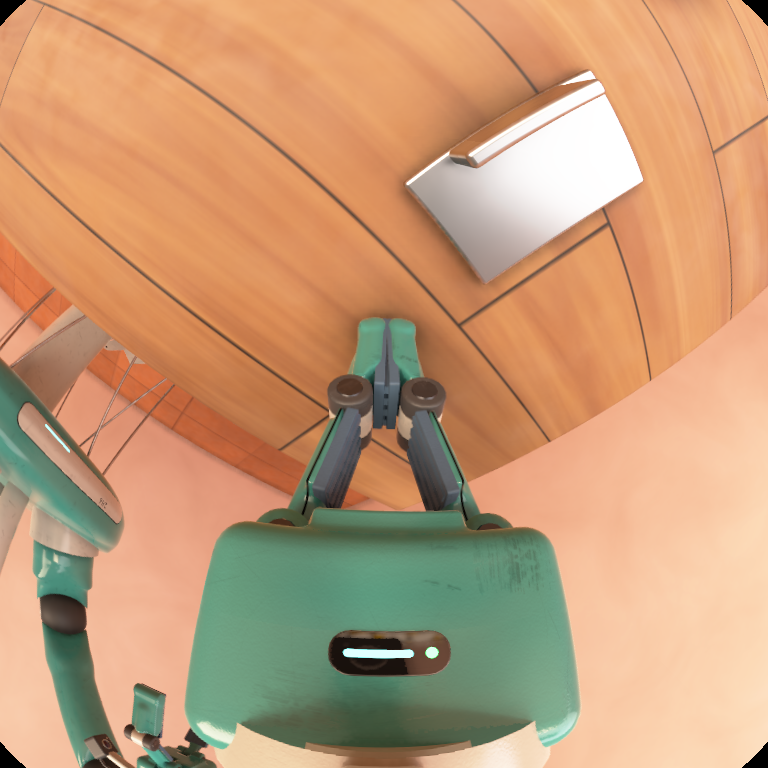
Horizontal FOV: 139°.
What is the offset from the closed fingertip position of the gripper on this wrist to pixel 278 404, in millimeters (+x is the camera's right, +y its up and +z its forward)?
(-64, -23, 46)

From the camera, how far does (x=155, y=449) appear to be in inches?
48.45

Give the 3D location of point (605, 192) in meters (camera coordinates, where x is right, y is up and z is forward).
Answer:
(0.091, 0.079, 0.091)

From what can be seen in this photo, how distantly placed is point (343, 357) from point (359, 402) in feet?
0.21

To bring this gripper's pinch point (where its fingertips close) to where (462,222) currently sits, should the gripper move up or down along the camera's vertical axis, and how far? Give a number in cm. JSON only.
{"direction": "up", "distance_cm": 5.0}

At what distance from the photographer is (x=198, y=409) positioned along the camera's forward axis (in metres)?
1.25

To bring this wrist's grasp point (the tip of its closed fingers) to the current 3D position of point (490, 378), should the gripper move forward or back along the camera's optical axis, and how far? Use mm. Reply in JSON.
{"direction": "forward", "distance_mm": 32}

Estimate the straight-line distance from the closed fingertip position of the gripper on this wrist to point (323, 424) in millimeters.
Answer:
78

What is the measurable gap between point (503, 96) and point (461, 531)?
0.14 m

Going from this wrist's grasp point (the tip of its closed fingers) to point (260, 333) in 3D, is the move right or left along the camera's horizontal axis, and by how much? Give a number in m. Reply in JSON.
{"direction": "left", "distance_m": 0.062}

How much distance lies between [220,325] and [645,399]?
4.387ft

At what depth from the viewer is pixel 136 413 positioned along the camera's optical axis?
122.7 centimetres

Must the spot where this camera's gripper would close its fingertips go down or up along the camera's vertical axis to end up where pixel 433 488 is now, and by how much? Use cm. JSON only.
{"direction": "down", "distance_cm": 4.0}

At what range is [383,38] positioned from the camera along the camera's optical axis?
6.2cm

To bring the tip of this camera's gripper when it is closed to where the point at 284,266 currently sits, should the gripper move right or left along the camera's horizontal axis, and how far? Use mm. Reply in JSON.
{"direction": "left", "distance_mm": 43}

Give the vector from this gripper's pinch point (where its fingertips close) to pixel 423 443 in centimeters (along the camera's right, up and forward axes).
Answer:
(1.1, -2.8, -4.6)

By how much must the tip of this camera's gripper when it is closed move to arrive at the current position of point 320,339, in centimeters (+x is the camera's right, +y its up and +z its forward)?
(-3.2, 1.0, 1.5)

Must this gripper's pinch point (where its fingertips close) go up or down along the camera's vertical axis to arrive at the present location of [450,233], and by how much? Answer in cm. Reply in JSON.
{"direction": "up", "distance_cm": 4.6}

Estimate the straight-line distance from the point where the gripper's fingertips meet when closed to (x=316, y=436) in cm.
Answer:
9.2

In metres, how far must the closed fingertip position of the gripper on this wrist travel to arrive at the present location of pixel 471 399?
0.07
